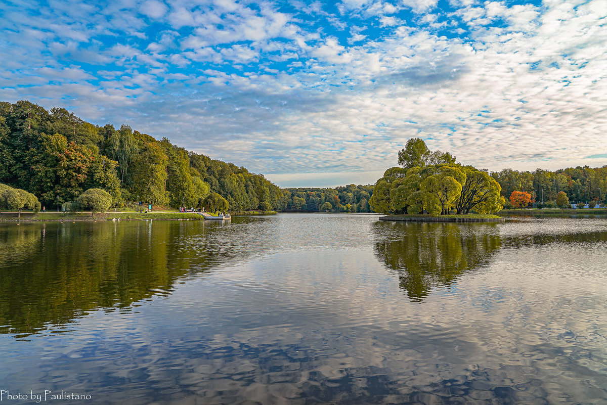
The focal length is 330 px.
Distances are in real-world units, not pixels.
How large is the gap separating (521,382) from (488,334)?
221 cm

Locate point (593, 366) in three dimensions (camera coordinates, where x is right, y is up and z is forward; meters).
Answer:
(5.48, -3.11, 6.30)

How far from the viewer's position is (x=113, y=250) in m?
22.3

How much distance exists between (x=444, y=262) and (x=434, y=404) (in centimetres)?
1463

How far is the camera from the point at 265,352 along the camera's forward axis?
269 inches

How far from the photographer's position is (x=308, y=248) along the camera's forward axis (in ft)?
82.9

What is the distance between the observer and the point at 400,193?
73.3m

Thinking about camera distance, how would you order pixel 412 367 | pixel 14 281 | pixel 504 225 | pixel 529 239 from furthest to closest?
pixel 504 225 > pixel 529 239 > pixel 14 281 > pixel 412 367

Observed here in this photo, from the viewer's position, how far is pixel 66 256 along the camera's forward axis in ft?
63.6

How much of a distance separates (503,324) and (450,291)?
3.29 meters

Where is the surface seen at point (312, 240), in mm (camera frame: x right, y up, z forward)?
(868, -3564, 30875)

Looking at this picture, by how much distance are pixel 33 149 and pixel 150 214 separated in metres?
30.0

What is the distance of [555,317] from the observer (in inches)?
359

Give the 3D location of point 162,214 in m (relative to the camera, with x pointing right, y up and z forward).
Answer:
(-32.20, -2.78, 76.12)

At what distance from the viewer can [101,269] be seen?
15500 mm

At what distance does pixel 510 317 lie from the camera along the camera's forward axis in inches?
360

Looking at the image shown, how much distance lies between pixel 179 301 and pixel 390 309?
6.55m

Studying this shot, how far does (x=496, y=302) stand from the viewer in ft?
34.7

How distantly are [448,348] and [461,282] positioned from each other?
7.02 meters

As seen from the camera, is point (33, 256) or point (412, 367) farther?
point (33, 256)

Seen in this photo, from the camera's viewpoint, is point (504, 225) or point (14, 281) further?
point (504, 225)

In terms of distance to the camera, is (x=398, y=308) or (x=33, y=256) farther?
(x=33, y=256)

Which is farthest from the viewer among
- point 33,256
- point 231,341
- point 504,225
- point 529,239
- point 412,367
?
point 504,225
